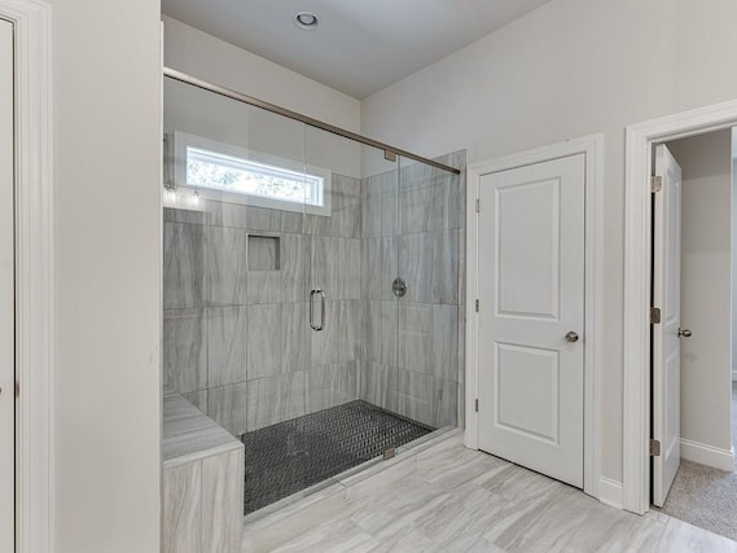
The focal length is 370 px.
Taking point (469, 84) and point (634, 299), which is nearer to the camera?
point (634, 299)

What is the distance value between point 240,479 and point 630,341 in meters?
2.07

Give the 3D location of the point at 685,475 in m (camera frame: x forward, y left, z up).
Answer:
(2.42, -2.04, -1.29)

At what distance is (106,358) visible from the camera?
122cm

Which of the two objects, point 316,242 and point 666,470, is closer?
point 666,470

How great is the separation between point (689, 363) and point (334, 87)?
11.8ft

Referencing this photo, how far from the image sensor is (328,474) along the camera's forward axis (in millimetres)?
2172

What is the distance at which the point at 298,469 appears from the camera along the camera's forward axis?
2.25 metres

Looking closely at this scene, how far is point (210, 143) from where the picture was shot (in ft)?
7.87

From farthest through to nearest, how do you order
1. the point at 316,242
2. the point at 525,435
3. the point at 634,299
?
1. the point at 316,242
2. the point at 525,435
3. the point at 634,299

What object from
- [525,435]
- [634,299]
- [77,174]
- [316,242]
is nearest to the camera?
[77,174]

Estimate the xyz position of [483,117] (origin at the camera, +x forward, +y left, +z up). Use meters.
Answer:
(2.69, -0.83, 1.15)

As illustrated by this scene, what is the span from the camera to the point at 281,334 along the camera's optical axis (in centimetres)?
285

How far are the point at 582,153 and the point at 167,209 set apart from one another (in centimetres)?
255

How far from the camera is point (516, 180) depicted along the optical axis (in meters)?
2.49

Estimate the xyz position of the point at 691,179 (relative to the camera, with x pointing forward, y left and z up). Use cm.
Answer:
(266, -227, 69)

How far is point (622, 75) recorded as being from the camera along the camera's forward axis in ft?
6.80

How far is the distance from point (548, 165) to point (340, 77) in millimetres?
1971

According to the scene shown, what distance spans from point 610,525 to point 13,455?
8.38 feet

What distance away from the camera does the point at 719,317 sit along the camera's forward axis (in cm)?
257

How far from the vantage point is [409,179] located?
9.98 ft

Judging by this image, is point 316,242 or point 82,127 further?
point 316,242

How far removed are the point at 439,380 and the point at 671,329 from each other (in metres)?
1.53
